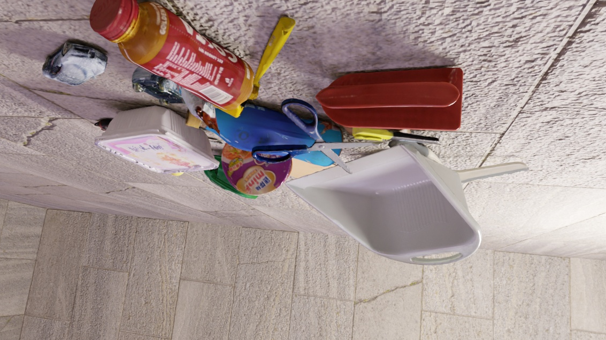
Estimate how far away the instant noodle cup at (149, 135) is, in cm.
78.6
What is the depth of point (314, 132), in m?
0.625
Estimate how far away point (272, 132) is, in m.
0.646
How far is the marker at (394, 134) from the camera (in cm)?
61.2
